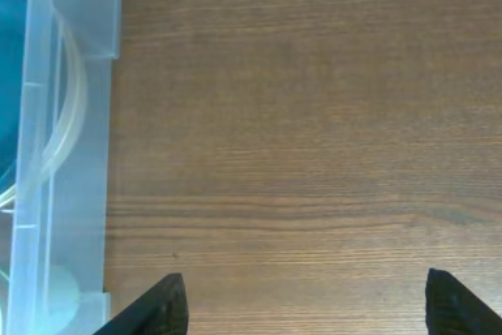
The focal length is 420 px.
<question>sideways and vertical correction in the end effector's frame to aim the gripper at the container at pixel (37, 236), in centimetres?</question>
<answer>14.5 cm to the left / 7.4 cm down.</answer>
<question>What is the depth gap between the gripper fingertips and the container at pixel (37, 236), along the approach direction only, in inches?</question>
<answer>4.6 in.</answer>
